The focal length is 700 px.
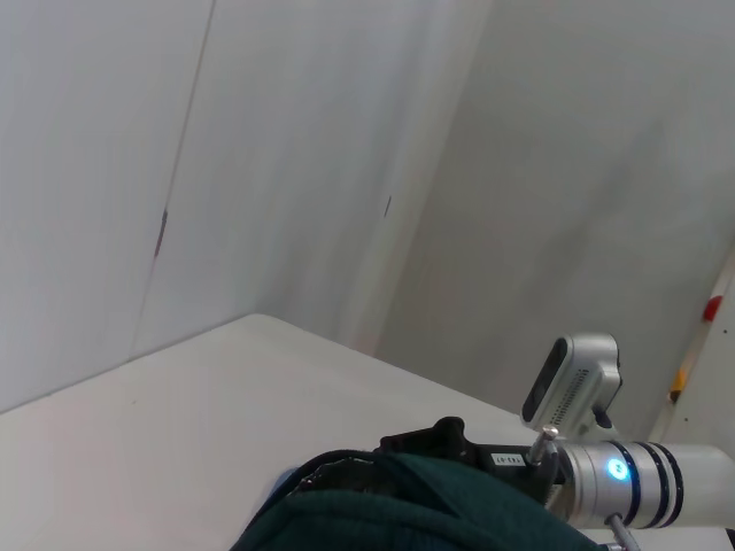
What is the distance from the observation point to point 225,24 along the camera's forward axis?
0.560 meters

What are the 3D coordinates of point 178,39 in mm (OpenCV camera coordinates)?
(-131, -174, 511)

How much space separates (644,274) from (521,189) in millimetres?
304

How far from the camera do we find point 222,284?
2.411 ft

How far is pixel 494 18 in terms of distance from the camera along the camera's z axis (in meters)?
1.440

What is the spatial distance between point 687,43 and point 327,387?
1068 millimetres

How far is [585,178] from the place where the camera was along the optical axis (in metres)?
1.444

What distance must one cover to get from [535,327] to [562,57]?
56.2cm

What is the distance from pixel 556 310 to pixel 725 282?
33.1 cm

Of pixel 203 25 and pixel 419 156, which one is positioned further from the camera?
pixel 419 156

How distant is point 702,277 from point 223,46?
46.65 inches

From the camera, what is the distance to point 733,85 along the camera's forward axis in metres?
1.348

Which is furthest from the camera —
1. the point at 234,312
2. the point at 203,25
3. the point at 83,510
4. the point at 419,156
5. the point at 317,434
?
the point at 419,156

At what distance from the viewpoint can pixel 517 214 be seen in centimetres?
149.2

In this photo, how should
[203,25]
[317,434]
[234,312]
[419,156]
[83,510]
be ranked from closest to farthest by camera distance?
1. [83,510]
2. [203,25]
3. [317,434]
4. [234,312]
5. [419,156]

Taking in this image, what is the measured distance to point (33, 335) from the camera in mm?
490

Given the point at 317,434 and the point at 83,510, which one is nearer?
the point at 83,510

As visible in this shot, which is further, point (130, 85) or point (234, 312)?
point (234, 312)

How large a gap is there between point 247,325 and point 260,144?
22.8cm

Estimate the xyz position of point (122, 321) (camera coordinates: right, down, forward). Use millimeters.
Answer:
(-198, 36, 587)

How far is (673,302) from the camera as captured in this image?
1443 millimetres

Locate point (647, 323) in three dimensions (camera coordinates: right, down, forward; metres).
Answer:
(0.595, 0.092, 1.462)

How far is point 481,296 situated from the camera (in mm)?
1541
